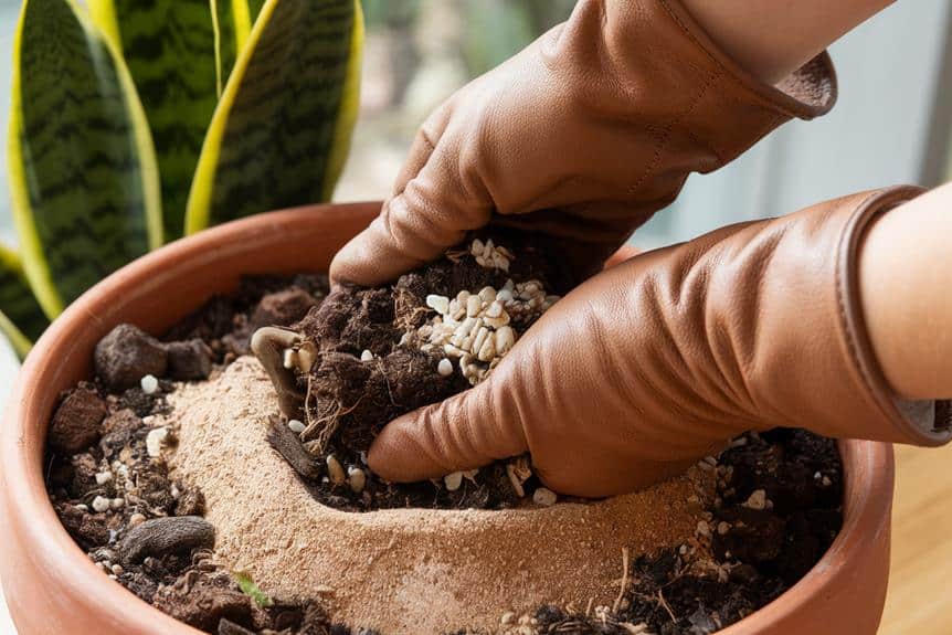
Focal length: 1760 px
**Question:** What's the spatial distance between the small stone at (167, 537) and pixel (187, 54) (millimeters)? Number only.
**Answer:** 255

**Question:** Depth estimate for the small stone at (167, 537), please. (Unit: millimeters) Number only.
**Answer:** 654

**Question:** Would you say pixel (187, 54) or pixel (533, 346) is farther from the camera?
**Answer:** pixel (187, 54)

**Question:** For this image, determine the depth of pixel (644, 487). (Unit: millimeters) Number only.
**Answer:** 661

